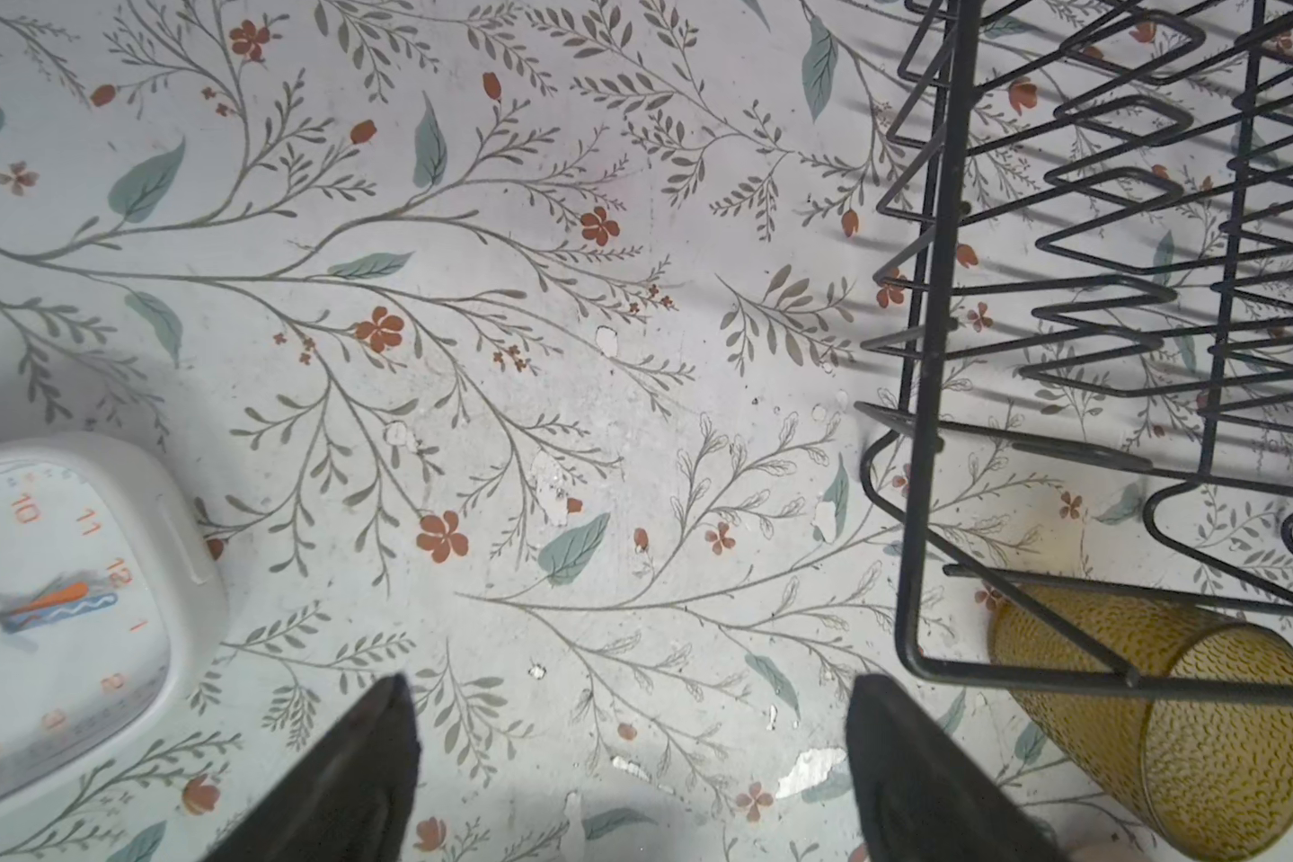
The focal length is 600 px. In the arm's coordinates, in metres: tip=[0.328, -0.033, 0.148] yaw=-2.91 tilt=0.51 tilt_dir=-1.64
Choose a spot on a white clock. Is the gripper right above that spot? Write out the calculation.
White clock: pixel (29, 612)
Spot straight below the gripper: (591, 512)
Offset right in the image: about -0.163 m
Offset up in the image: about -0.014 m
Image right, in the arm's axes = (cos(yaw), sin(yaw)) = (cos(-2.91), sin(-2.91)) = (-0.973, -0.230)
Image up, in the arm's axes = (-sin(yaw), cos(yaw)) = (0.230, -0.973)
Move = offset right * image right + offset up * image up = -0.163 * (-0.973, -0.230) + (-0.014) * (0.230, -0.973) = (0.155, 0.051) m
Goal = tip + move = (0.328, -0.033) + (0.155, 0.051) = (0.483, 0.018) m
Length of the move = sqrt(0.155^2 + 0.051^2) = 0.163 m
Lined up (within 0.02 m)? 0.163 >= 0.02, so no
